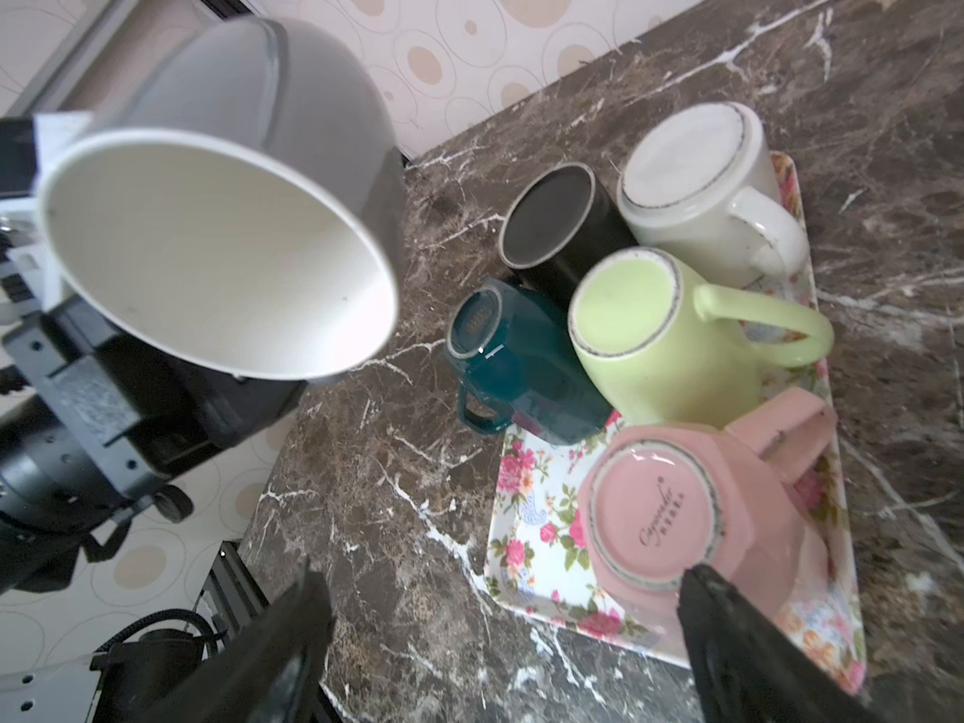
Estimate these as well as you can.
Input: Which appears later when sweeping across the photo from right to left, the pink mug seen at (x=687, y=495) or the teal mug seen at (x=511, y=355)?
Output: the teal mug
Input: Listing them left to right as the camera sees them, which should I name first, the teal mug seen at (x=511, y=355) or the green mug seen at (x=667, y=355)?
Output: the teal mug
Input: To move the pink mug seen at (x=687, y=495) farther from the frame's centre, would a right or left pan of the camera help?
Output: left
Input: Which of the pink mug seen at (x=687, y=495) or the green mug seen at (x=667, y=355) survives longer if the picture is cropped upward from its bottom?
Output: the green mug
Input: If the teal mug seen at (x=511, y=355) and the pink mug seen at (x=687, y=495) swapped places, would the teal mug seen at (x=511, y=355) end up farther from the camera than it is now?
Output: no
Input: Camera's-eye view: which sideways move, right or left, would carry the gripper clear of the green mug seen at (x=667, y=355)?
Output: left
